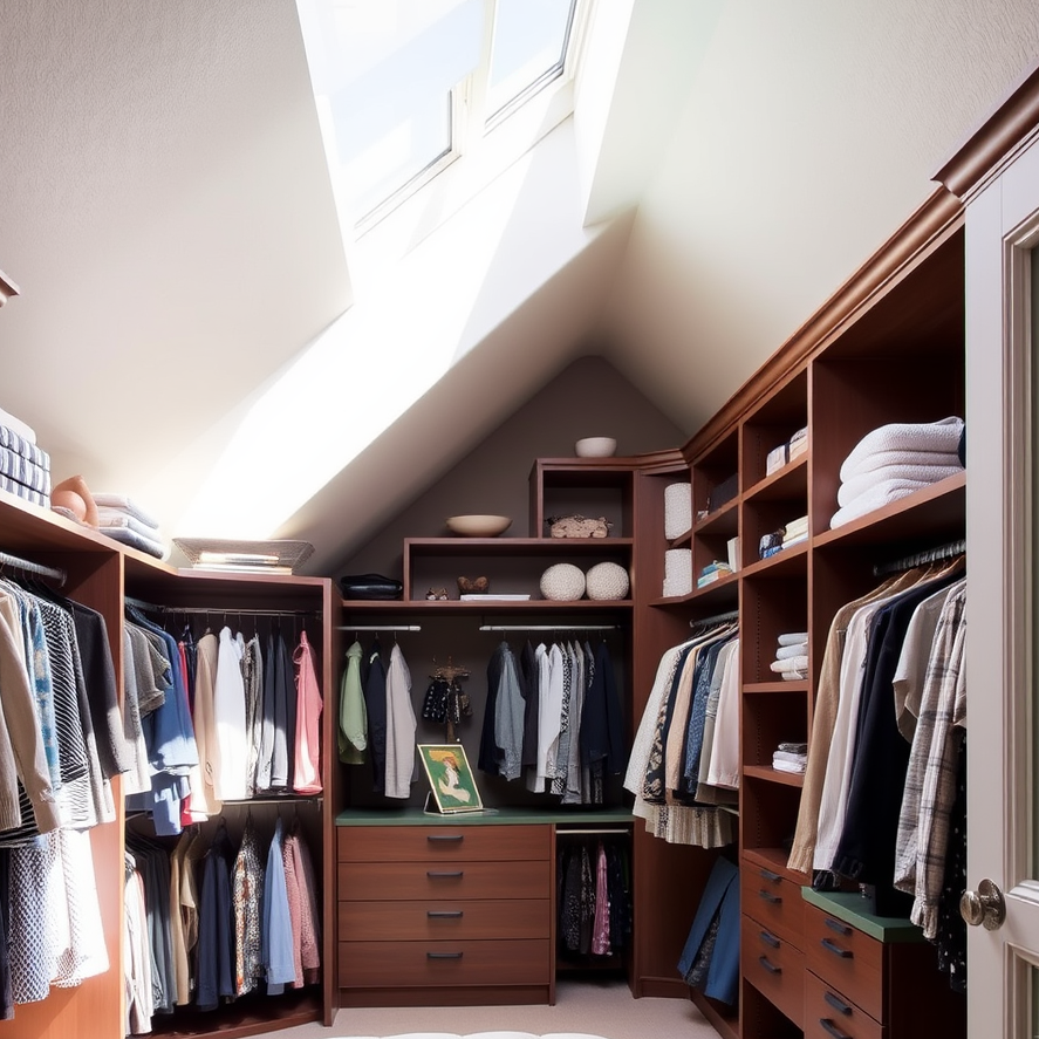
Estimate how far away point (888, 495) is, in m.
2.375
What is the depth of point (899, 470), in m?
2.316
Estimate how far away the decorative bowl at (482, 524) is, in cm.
439.8
